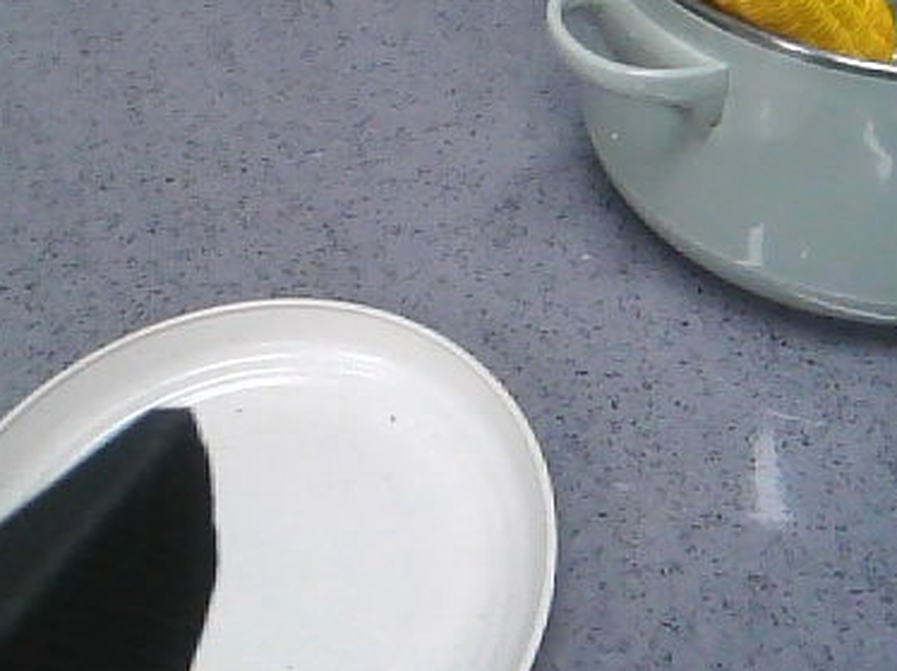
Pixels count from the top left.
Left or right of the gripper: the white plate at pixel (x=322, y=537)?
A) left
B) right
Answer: A
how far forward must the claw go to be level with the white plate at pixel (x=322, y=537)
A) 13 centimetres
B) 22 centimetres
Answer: B
